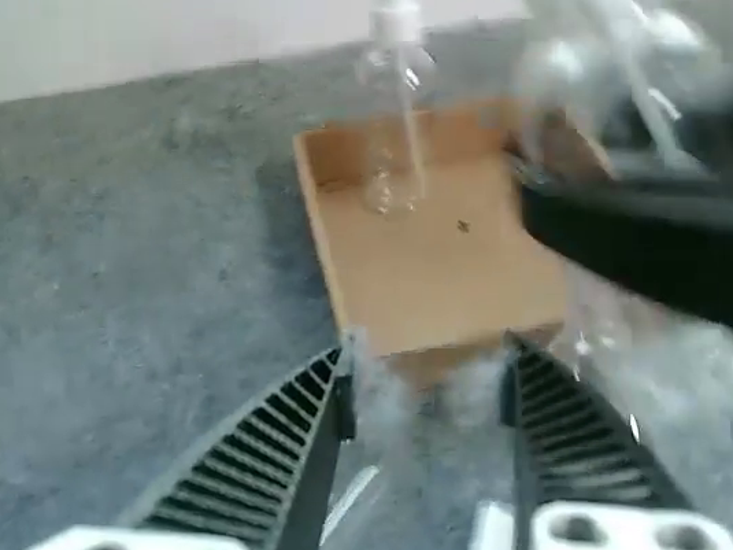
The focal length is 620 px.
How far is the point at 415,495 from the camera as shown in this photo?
0.25 m

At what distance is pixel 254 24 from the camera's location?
45.5 cm

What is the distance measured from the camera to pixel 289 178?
359 mm

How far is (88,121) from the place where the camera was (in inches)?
15.87

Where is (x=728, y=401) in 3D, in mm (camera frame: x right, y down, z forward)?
(155, 54, 261)

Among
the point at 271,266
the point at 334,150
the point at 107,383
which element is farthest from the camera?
the point at 334,150

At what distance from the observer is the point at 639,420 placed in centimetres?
26.0

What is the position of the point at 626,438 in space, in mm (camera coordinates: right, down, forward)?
(40, 25, 94)

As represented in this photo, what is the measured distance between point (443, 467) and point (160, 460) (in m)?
0.12

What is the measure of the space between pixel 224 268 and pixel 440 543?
0.17 metres

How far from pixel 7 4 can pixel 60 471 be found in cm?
31.1

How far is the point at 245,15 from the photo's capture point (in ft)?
1.47

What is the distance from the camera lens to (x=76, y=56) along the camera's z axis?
0.44m

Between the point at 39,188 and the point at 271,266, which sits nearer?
the point at 271,266

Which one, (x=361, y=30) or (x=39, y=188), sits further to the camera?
(x=361, y=30)

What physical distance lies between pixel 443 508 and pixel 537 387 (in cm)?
15.5

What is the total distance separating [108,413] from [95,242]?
0.10 meters

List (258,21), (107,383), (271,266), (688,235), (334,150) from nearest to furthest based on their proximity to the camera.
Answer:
(688,235), (107,383), (271,266), (334,150), (258,21)

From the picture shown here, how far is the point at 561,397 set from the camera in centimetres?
10.6

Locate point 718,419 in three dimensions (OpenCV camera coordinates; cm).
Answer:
(14.8, 6.0, 25.7)

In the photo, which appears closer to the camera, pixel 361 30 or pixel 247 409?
pixel 247 409

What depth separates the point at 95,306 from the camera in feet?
1.04

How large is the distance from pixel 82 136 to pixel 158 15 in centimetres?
10.8
